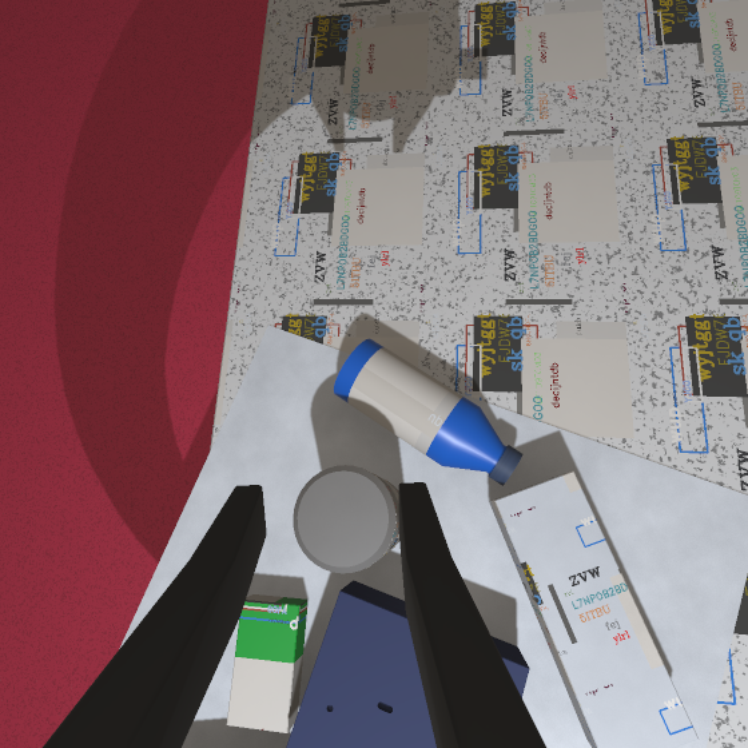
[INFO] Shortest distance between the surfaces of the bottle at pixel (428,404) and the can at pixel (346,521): 3.5 centimeters
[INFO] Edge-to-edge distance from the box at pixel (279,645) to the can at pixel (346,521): 5.1 centimeters
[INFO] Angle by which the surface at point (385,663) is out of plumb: 90 deg
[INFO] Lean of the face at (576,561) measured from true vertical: 90 deg
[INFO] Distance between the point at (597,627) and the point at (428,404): 19.2 centimeters
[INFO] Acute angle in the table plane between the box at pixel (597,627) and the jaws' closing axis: 71 deg
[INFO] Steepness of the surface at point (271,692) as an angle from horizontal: 0 deg
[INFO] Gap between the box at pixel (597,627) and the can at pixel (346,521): 6.8 centimeters
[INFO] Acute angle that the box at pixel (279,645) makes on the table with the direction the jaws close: 85 deg
